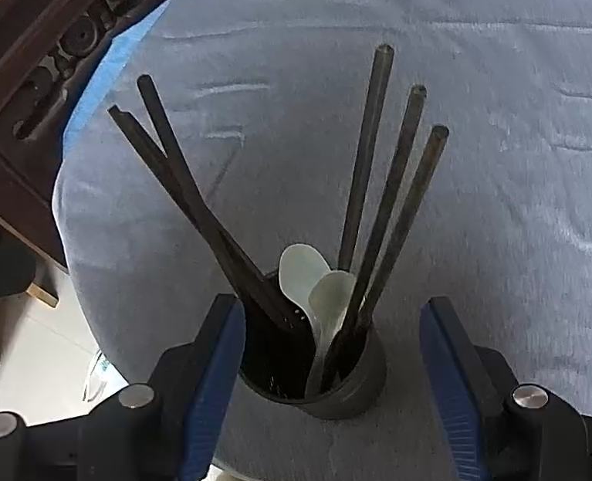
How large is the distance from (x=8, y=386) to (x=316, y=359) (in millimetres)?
1265

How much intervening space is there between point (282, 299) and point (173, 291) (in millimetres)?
170

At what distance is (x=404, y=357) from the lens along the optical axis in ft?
1.092

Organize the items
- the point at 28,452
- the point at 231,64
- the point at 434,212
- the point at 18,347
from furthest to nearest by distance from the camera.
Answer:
the point at 18,347, the point at 231,64, the point at 434,212, the point at 28,452

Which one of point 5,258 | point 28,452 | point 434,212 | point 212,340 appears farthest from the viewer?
point 434,212

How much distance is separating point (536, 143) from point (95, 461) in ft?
1.359

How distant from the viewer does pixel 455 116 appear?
0.417 meters

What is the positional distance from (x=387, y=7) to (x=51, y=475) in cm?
57.8

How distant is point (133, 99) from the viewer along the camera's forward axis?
564mm

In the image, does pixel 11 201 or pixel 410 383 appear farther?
pixel 11 201

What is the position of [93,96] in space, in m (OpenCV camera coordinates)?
(-0.284, -0.191, 0.594)

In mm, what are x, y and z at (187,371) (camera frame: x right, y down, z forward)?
(-23, 28, 97)

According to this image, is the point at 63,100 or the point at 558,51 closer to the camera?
the point at 558,51

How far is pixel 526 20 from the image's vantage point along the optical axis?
45.2 cm

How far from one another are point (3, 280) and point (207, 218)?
113mm

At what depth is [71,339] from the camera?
46.21 inches

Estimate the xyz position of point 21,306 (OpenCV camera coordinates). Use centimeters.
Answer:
(-84.4, 22.4, 128.0)

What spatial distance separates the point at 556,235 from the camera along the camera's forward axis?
0.337 metres

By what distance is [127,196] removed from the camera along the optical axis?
48.6cm

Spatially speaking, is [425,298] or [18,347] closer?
[425,298]

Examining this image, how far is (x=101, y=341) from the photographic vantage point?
41.3cm

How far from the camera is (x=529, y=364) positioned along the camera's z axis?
0.301 meters

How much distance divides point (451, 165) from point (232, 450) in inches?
11.71
